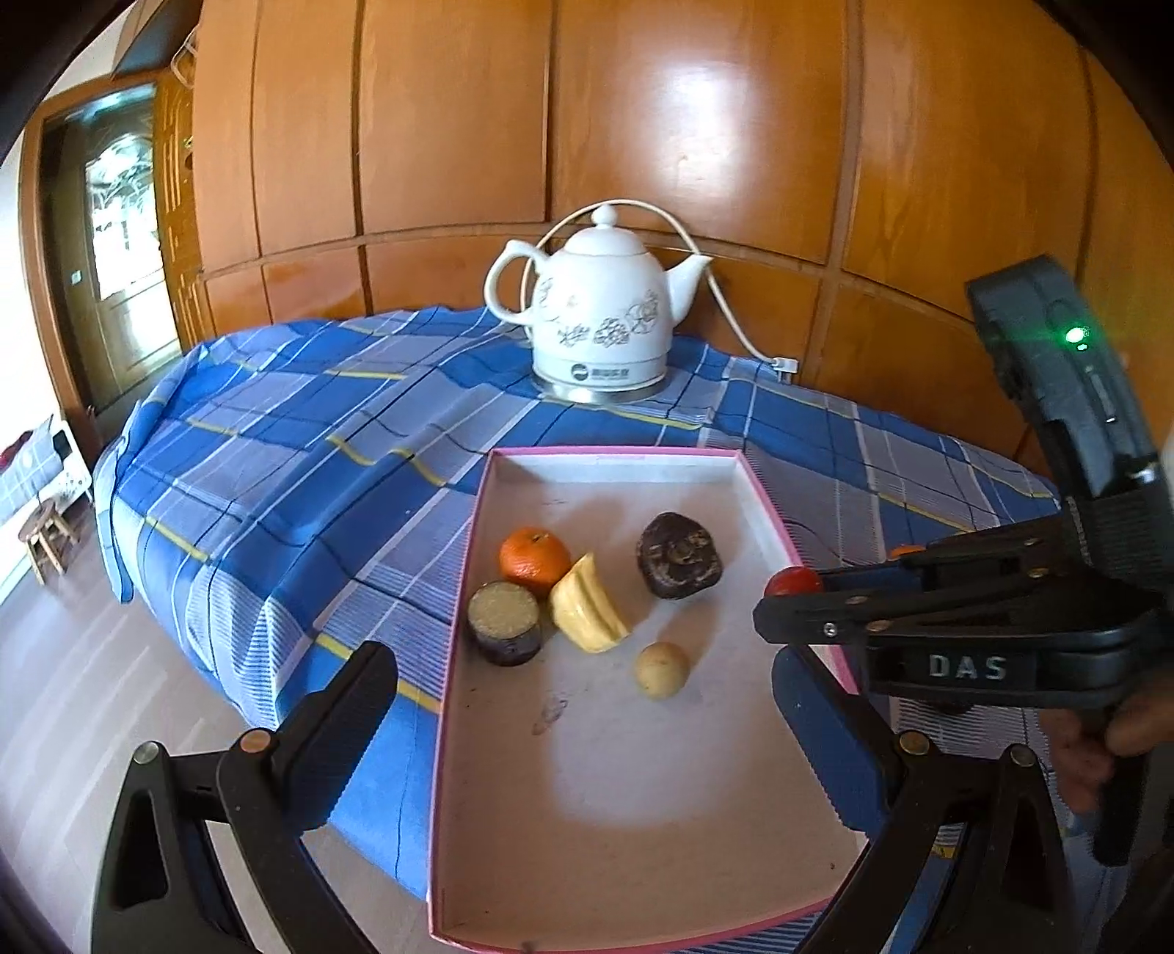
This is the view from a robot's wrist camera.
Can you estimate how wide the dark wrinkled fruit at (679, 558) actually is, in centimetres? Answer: about 4.5 cm
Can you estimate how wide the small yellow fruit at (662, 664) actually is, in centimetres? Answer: about 2.6 cm
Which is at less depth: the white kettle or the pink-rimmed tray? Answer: the pink-rimmed tray
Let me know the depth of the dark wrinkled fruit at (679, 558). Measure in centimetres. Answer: about 24.6 cm
